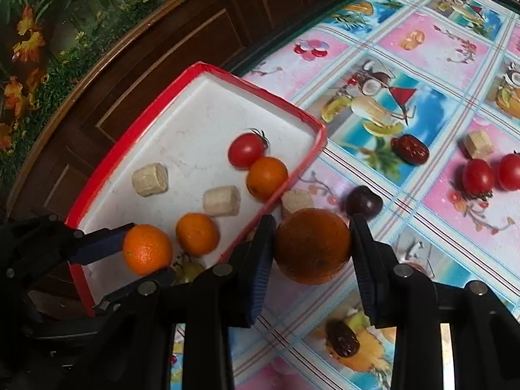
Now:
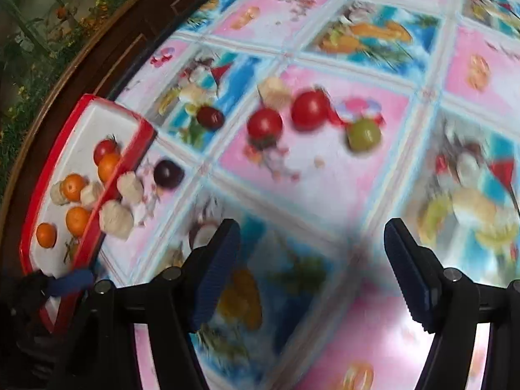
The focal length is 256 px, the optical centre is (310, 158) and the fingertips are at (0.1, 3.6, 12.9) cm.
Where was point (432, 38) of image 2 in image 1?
out of view
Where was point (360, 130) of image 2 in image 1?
out of view
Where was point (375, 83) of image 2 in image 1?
out of view
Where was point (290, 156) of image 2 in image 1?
[488, 210]
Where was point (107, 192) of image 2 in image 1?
[267, 208]
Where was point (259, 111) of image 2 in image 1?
[474, 163]
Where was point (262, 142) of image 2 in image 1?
[475, 194]
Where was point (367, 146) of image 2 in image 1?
out of view
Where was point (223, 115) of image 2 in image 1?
[428, 151]
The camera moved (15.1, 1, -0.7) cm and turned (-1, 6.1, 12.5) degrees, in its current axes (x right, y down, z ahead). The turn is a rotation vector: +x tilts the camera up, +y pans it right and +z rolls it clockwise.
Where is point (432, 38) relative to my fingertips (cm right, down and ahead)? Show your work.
Match in image 1: out of view, so can't triangulate
Estimated depth ≈ 22.4 cm
Right of the camera ≈ 12.6 cm
Down from the camera ≈ -12.5 cm
From the fingertips = (right, down, depth) - fingertips = (12.6, -12.5, 22.4) - (0.1, 3.6, 12.9) = (12.5, -16.1, 9.5) cm
If I closed now, would that point be between the fingertips? no
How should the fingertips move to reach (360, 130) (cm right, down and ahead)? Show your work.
Match in image 1: out of view, so can't triangulate
Estimated depth ≈ 17.0 cm
Right of the camera = (x - centre x) × depth / focal length = (360 - 310) × 17.0 / 256 = 3.3 cm
Down from the camera = (y - centre y) × depth / focal length = (130 - 158) × 17.0 / 256 = -1.9 cm
From the fingertips = (right, down, depth) - fingertips = (3.3, -1.9, 17.0) - (0.1, 3.6, 12.9) = (3.2, -5.5, 4.1) cm
If I closed now, would that point be between the fingertips? no
